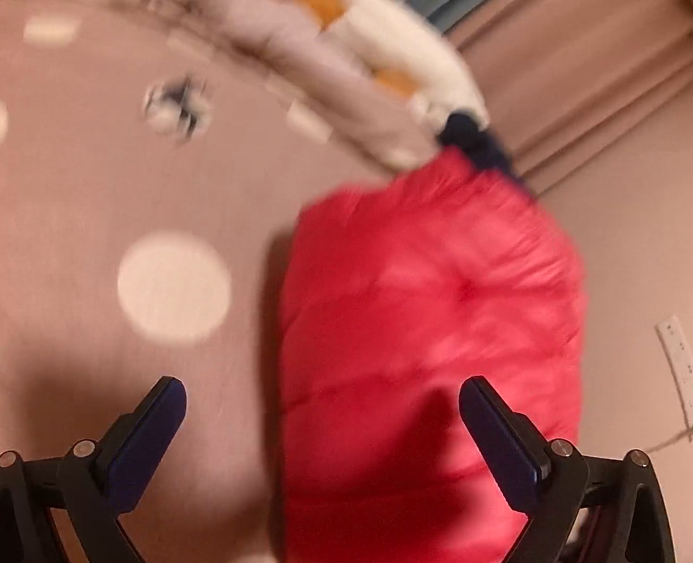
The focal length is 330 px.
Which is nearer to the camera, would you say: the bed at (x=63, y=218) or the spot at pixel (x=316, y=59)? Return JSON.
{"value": "bed at (x=63, y=218)"}
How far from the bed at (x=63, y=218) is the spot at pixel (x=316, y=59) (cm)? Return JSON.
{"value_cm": 36.8}
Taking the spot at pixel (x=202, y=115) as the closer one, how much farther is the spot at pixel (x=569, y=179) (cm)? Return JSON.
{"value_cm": 103.3}
